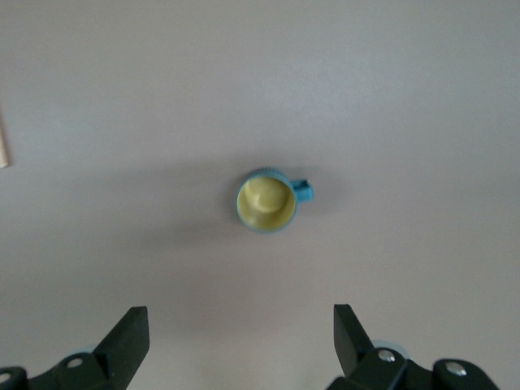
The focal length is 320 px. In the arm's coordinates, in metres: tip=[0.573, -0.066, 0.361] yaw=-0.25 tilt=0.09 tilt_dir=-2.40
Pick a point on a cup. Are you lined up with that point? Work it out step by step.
Cup: pixel (268, 197)
Where the gripper would land: (264, 191)
Gap right in the picture ~ 0.007 m
Gap up in the picture ~ -0.008 m
Picture right, in the arm's axes = (cos(yaw), sin(yaw)) = (cos(-0.25), sin(-0.25)) = (0.969, -0.247)
Picture up, in the arm's axes = (-sin(yaw), cos(yaw)) = (0.247, 0.969)
Move = gap right * picture right + gap up * picture up = 0.007 * (0.969, -0.247) + (-0.008) * (0.247, 0.969) = (0.005, -0.009) m
New position = tip + move = (0.573, -0.066) + (0.005, -0.009) = (0.578, -0.075) m
Distance to move = sqrt(0.005**2 + (-0.009)**2) = 0.010 m
Lined up (within 0.02 m)? 0.010 < 0.02, so yes
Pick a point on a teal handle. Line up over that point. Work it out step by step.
Teal handle: pixel (304, 191)
Where the gripper would land: (264, 191)
Gap right in the picture ~ 0.062 m
Gap up in the picture ~ 0.004 m
Picture right, in the arm's axes = (cos(yaw), sin(yaw)) = (cos(-0.25), sin(-0.25)) = (0.969, -0.247)
Picture up, in the arm's axes = (-sin(yaw), cos(yaw)) = (0.247, 0.969)
Move = gap right * picture right + gap up * picture up = 0.062 * (0.969, -0.247) + 0.004 * (0.247, 0.969) = (0.061, -0.011) m
New position = tip + move = (0.573, -0.066) + (0.061, -0.011) = (0.634, -0.077) m
Distance to move = sqrt(0.061**2 + (-0.011)**2) = 0.062 m
Lined up to begin with (within 0.02 m)? 0.062 >= 0.02, so no
